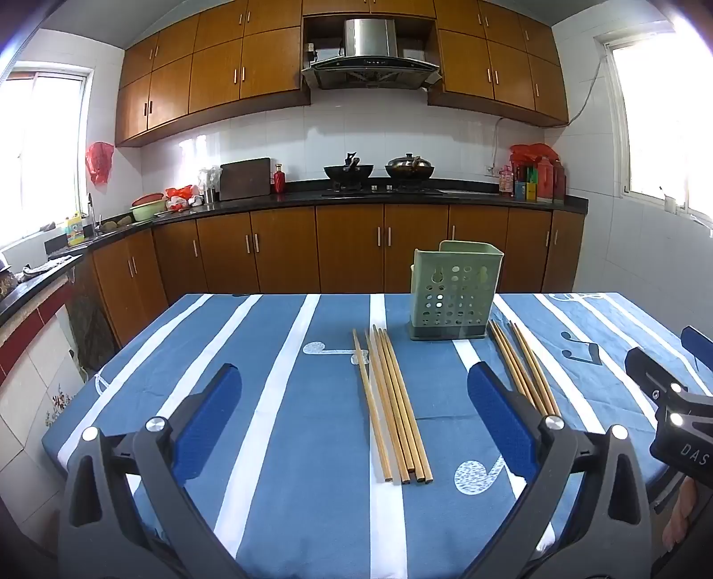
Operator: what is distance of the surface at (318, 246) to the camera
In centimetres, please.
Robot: 153.1
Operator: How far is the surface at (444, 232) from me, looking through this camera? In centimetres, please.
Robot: 151.4
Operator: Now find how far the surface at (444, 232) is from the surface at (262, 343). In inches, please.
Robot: 53.2
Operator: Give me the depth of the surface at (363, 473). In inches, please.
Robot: 8.3
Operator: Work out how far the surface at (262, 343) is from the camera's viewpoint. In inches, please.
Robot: 16.3
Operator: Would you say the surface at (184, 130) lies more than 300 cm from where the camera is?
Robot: no
